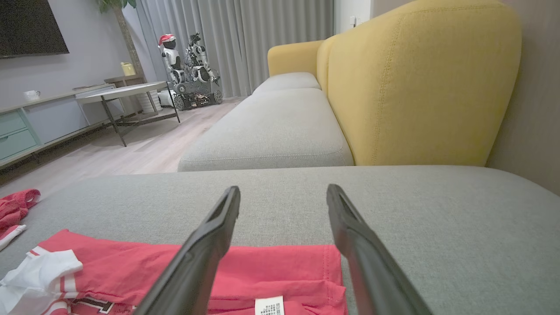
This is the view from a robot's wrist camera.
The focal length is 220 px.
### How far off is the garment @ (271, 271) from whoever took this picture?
23 centimetres

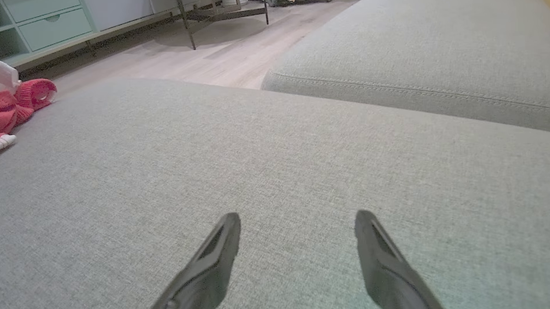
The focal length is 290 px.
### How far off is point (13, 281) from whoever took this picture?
16 centimetres

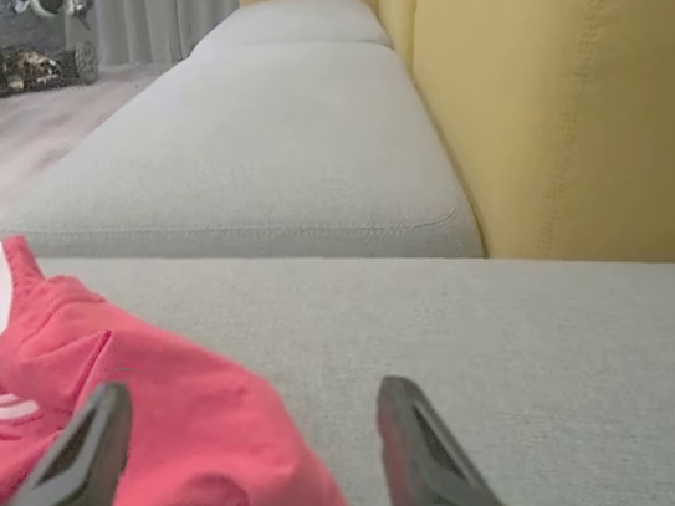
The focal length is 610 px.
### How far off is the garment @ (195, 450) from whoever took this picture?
20 centimetres

